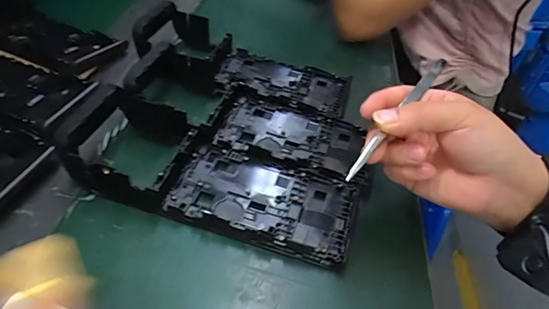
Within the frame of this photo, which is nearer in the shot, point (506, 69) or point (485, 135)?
point (485, 135)

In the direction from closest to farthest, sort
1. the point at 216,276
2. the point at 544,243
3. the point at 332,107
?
1. the point at 544,243
2. the point at 216,276
3. the point at 332,107

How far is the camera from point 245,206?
0.307 meters

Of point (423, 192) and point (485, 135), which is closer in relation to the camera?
point (485, 135)

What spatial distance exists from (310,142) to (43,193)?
217mm

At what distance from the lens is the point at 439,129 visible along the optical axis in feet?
0.837

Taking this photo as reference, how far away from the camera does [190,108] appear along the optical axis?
389 mm

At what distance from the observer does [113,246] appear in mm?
276

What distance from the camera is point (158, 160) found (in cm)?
33.3

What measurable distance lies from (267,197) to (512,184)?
165 millimetres

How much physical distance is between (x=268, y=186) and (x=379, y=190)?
90mm

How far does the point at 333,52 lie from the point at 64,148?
338mm

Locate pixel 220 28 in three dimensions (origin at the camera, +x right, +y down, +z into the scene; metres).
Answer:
(-0.071, -0.166, 0.533)

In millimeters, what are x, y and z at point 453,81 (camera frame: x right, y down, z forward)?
(280, -113, 635)

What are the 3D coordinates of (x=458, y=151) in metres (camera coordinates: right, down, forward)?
(0.115, -0.002, 0.254)

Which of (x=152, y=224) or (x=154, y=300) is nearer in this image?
(x=154, y=300)

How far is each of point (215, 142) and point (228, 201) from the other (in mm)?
62

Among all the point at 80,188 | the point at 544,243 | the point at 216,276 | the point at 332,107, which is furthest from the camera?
the point at 332,107

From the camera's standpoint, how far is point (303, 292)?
0.267m

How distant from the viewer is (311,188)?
325mm

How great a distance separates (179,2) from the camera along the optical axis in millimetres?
539

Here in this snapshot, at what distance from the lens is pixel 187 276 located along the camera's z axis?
0.895 feet

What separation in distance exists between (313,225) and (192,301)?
10.0cm
